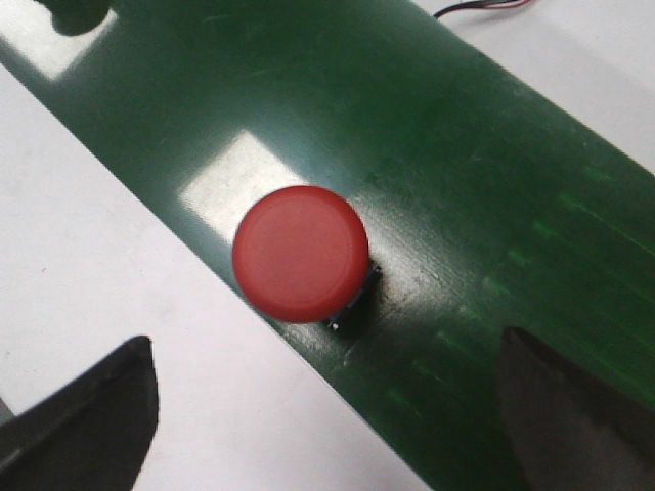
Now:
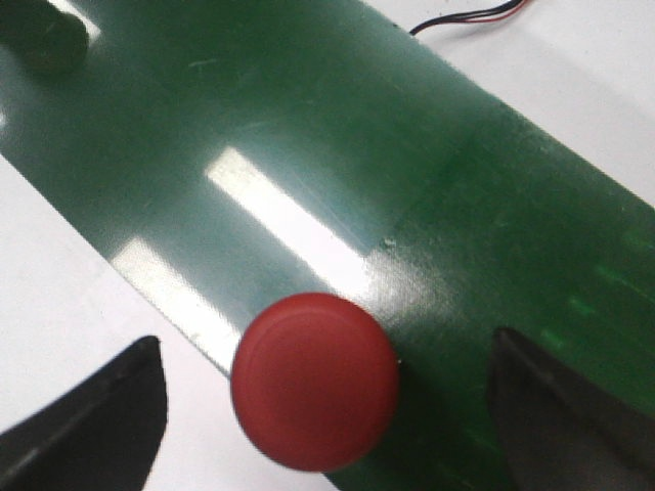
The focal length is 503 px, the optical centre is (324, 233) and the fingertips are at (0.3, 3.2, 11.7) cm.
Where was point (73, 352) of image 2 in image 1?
[114, 310]
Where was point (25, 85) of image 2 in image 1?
[59, 37]
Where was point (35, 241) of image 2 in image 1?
[76, 202]
